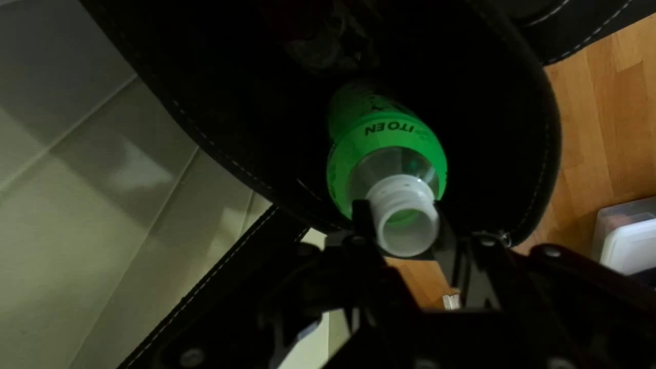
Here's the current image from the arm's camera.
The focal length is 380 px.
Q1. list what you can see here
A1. bottle, dark stitched container, black gripper, pale tiles, wood surface, whitish box-like item

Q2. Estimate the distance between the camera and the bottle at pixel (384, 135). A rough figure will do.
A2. 19 cm

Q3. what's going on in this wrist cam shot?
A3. An uncapped plastic bottle with a green label is at the gripper, over a dark container with pale stitching, with wood and pale tiles around it.

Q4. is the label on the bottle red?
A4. no, it's green

